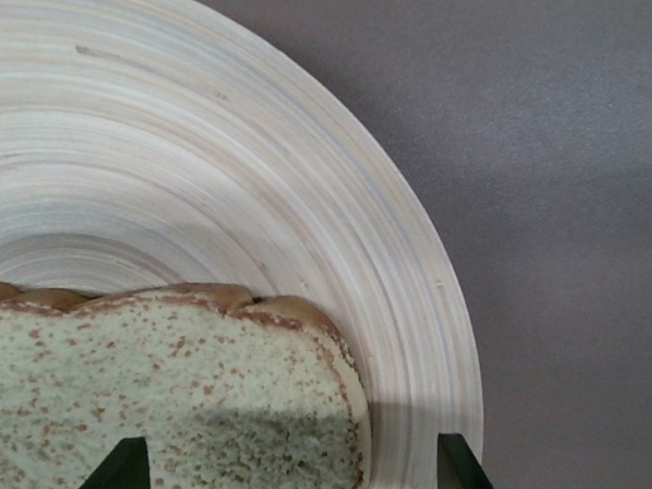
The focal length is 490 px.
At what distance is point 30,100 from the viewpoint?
15.3 cm

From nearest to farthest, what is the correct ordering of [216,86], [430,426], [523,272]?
[216,86] < [430,426] < [523,272]

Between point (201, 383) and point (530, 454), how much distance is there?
0.136 m

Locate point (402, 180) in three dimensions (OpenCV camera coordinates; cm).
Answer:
(2.2, -1.9, 14.4)

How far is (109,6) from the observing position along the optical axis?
13.9 centimetres

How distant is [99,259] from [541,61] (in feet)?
0.570

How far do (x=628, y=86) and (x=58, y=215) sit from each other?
8.17 inches

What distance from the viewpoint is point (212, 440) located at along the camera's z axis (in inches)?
6.68

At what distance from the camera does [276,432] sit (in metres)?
0.168

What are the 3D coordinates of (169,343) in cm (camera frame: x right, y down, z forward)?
(-5.4, 3.4, 16.7)

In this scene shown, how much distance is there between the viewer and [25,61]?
148 millimetres

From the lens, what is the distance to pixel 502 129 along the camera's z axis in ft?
0.592

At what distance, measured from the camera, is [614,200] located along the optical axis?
18.2 cm

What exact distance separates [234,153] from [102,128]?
0.142ft

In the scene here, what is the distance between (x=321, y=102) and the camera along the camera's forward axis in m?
0.141

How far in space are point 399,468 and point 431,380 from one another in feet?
0.118

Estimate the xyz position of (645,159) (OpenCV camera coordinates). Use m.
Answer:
(0.117, -0.031, 0.180)

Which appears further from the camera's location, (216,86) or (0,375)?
(0,375)

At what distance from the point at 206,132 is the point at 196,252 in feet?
0.138

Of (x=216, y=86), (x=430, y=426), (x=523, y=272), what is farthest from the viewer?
(x=523, y=272)

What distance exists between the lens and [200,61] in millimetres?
142

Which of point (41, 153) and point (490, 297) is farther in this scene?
point (490, 297)

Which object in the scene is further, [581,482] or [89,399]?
[581,482]
